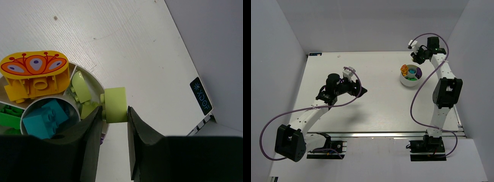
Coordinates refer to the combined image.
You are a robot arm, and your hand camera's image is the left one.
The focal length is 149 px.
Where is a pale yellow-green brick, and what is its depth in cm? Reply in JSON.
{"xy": [115, 102], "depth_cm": 13.8}
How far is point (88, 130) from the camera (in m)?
0.086
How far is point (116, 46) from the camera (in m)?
0.298
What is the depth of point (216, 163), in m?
0.030
